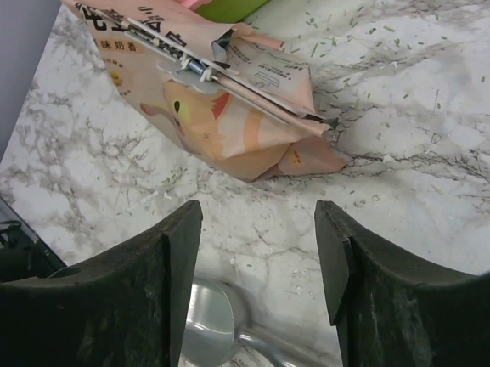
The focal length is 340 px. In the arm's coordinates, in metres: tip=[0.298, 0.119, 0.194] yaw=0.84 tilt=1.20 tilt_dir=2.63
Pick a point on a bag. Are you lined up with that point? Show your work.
Bag: at (204, 104)
Where the gripper would land if lowered straight down: (362, 229)
Offset right in the picture ≈ -0.092 m
Offset up in the picture ≈ 0.098 m
Picture right, in the arm's axes = (cos(yaw), sin(yaw)) = (cos(0.84), sin(0.84)) = (0.667, 0.745)
Picture up, in the arm's axes = (-sin(yaw), cos(yaw)) = (-0.745, 0.667)
Move = offset right · picture right + offset up · picture up = -0.092 · (0.667, 0.745) + 0.098 · (-0.745, 0.667) = (-0.134, -0.003) m
Target = tip + move = (0.298, 0.119) + (-0.134, -0.003) = (0.164, 0.116) m
Length of the move = √((-0.134)² + (-0.003)²) = 0.134 m
Lined up (within 0.02 m)? 0.134 ≥ 0.02, so no
